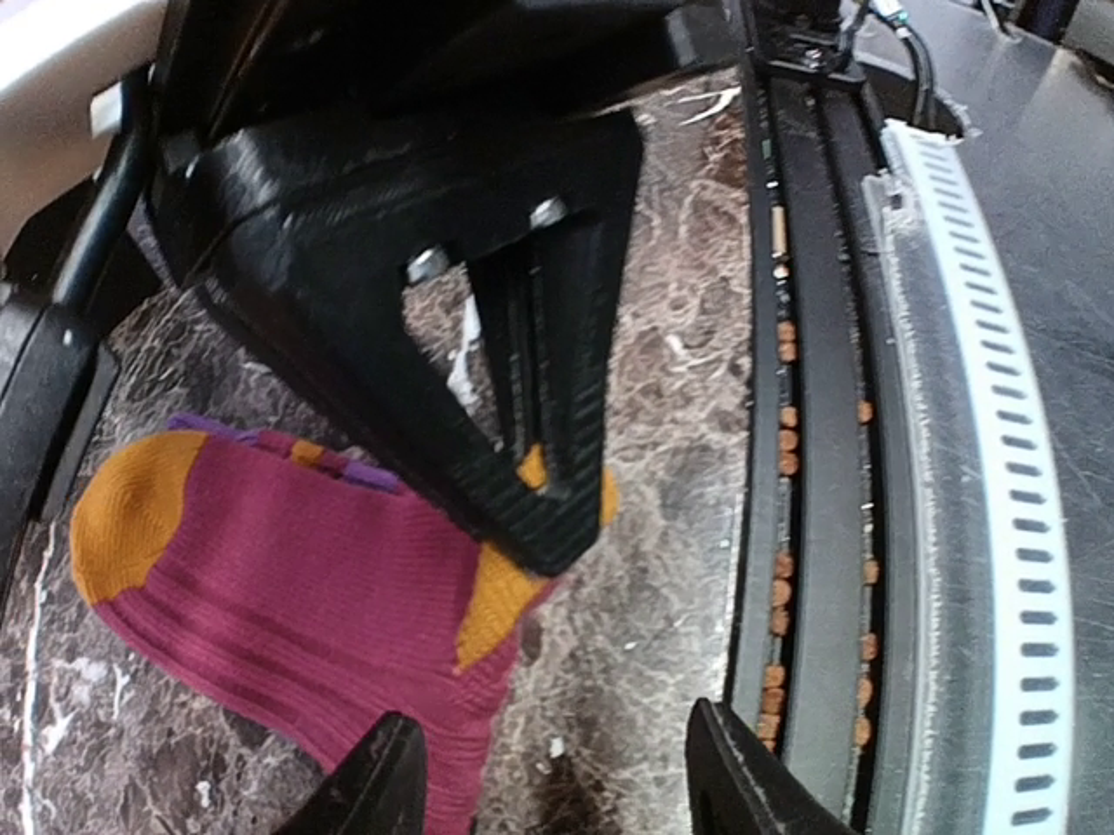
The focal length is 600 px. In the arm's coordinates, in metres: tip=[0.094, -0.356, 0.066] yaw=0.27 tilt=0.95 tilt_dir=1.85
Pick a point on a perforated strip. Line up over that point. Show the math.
Perforated strip: at (1034, 665)
Spot straight below the gripper: (559, 734)
Offset right in the picture ≈ 0.152 m
Offset up in the picture ≈ -0.003 m
Picture right, in the arm's axes = (cos(yaw), sin(yaw)) = (cos(0.27), sin(0.27)) = (0.964, 0.267)
Picture up, in the arm's axes = (-sin(yaw), cos(yaw)) = (-0.267, 0.964)
Move = offset right × picture right + offset up × picture up = 0.152 × (0.964, 0.267) + (-0.003) × (-0.267, 0.964) = (0.147, 0.038) m
New position = tip + move = (0.094, -0.356) + (0.147, 0.038) = (0.241, -0.318) m
Distance to move = √(0.147² + 0.038²) = 0.152 m
Already lined up (within 0.02 m)? 0.152 ≥ 0.02, so no
